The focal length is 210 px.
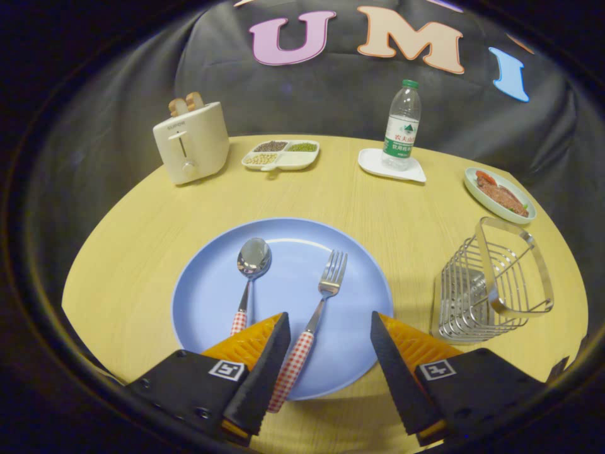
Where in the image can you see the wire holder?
[489, 286]

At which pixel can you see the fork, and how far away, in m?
(314, 321), 0.168 m

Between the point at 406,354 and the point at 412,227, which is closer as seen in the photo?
the point at 406,354

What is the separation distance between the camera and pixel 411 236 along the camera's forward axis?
0.859ft

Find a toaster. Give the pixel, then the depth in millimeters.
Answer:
[190,141], 326 millimeters

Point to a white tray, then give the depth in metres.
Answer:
(373, 162), 0.416 metres

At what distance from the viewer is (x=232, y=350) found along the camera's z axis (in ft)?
0.289

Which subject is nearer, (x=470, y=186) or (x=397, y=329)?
(x=397, y=329)

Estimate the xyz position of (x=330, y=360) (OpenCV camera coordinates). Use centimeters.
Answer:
(1.9, 13.2, 14.2)

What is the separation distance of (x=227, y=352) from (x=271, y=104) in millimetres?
727

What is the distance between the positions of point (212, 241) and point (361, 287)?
0.574ft

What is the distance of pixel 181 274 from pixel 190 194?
0.250 metres

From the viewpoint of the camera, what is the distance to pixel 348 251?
0.729 ft

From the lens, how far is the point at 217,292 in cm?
20.2

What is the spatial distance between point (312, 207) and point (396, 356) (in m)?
0.271

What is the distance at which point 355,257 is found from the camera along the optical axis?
216 mm

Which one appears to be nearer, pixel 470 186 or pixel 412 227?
pixel 412 227

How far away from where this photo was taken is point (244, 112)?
60.4cm

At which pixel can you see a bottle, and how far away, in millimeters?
(402, 126), 314 millimeters

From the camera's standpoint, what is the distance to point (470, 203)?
0.308 meters

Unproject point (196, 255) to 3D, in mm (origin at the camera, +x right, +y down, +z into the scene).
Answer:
(-122, 34, 212)

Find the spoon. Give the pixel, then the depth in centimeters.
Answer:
[250,277], 21.5 centimeters

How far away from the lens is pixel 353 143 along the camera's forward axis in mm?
512
